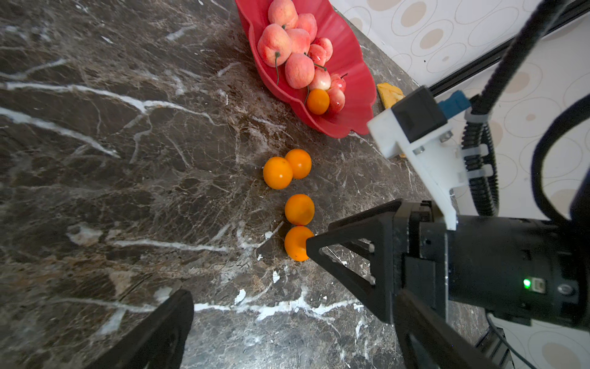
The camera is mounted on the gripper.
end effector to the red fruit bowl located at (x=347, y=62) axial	350 mm.
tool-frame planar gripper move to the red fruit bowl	Right by 97 mm and up by 103 mm.
